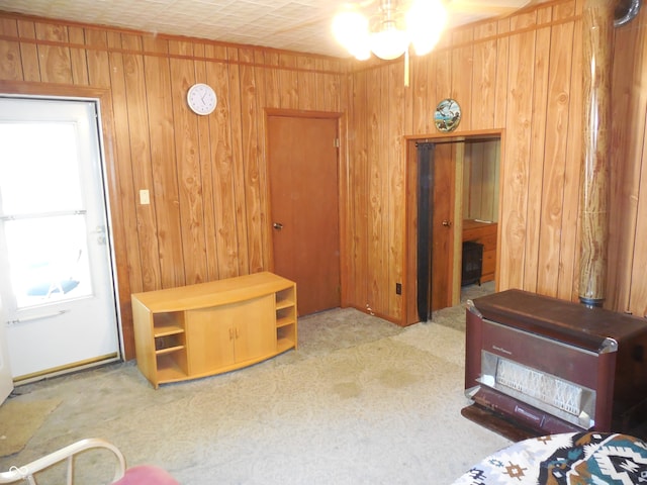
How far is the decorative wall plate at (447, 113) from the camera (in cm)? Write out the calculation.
Opposite edges: (447, 98), (447, 132)
Real size: about 27.2 cm
Size in pixels = 132 - 98 = 34 px
Focal length: about 460 px
Depth = focal length * real size / size in pixels = 460 * 27.2 / 34 = 368.0 cm
